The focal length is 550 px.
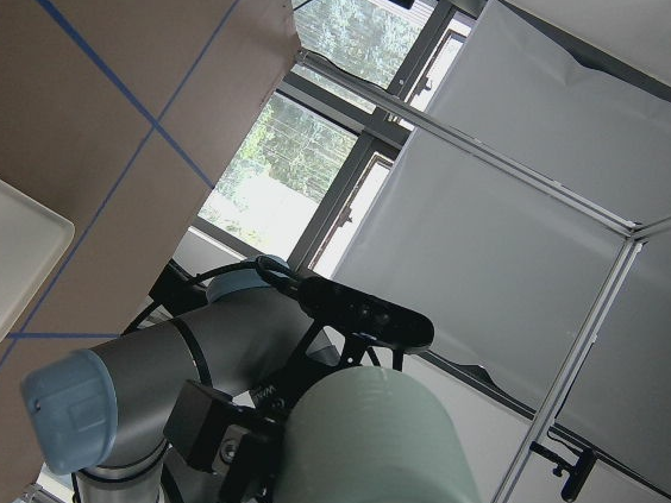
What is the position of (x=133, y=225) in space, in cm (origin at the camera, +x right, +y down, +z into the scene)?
(-37.3, -4.8, 102.9)

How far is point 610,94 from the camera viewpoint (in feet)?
8.826

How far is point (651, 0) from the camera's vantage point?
86.94 inches

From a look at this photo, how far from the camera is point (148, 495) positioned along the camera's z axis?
47.4 centimetres

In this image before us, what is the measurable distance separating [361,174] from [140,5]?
6.780 ft

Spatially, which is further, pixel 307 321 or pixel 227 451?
pixel 307 321

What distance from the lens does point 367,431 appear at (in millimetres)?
165

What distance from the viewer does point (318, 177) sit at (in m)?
2.753

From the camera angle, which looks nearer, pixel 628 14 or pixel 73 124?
pixel 73 124

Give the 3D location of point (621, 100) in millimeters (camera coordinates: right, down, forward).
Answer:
(1401, -740, 2684)

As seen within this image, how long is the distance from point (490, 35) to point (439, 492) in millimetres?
2922

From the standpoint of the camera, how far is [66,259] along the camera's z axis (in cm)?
88.0

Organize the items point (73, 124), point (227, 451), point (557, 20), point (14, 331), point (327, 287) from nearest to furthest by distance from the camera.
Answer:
point (227, 451) → point (327, 287) → point (73, 124) → point (14, 331) → point (557, 20)

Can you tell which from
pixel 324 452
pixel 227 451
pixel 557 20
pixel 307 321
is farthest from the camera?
pixel 557 20

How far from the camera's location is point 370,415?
0.172 m

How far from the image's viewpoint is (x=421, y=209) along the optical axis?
2605 millimetres

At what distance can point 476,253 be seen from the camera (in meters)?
2.576

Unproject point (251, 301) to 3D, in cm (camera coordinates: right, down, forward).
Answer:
(-6.9, 4.1, 45.5)

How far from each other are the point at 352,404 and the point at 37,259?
0.762 m

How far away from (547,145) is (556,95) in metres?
0.257

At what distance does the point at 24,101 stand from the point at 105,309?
56.6 centimetres

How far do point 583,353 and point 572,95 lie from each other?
1.897 meters

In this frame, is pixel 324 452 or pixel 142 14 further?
pixel 142 14
